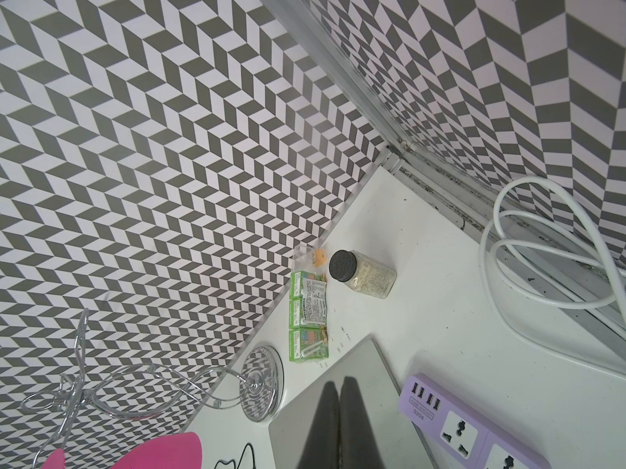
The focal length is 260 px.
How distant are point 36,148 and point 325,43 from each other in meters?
0.388

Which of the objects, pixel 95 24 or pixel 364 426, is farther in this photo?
pixel 95 24

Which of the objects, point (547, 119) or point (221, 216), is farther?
point (221, 216)

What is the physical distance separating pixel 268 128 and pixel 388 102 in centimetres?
20.0

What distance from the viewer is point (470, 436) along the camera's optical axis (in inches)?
10.95

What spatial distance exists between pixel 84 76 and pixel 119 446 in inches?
34.70

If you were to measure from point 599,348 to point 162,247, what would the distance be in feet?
2.012

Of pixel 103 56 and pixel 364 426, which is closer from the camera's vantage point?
pixel 364 426

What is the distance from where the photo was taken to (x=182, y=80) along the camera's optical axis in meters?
0.353

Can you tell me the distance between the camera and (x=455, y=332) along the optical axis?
0.347 metres

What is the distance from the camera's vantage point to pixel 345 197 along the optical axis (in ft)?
1.899

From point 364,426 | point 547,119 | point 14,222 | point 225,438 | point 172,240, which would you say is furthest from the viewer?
point 225,438

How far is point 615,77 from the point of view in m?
0.127

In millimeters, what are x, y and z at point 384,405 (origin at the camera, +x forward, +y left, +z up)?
(370, -104, -231)

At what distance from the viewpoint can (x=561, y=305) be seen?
263 mm

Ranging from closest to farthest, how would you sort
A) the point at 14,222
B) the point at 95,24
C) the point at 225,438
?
the point at 95,24 → the point at 14,222 → the point at 225,438

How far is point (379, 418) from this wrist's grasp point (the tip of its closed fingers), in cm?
34.9

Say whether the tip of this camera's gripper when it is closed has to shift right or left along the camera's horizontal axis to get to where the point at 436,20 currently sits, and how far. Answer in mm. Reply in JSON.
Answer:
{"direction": "right", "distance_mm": 81}

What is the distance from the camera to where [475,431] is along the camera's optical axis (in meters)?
0.276

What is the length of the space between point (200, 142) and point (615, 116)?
17.05 inches

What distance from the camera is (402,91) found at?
34.6cm

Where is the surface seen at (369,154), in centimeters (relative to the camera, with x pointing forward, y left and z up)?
(54.0, -11.8, 15.2)

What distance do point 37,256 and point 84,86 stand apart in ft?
0.825

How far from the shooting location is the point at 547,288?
297 millimetres

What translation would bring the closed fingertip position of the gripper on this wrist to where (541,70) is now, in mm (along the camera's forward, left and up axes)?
(65, -130, 147)

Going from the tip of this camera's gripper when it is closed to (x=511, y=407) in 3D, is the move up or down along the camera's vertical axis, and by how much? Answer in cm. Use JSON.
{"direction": "down", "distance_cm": 12.9}

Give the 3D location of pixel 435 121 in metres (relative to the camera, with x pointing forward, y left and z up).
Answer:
(0.347, -0.162, 0.139)
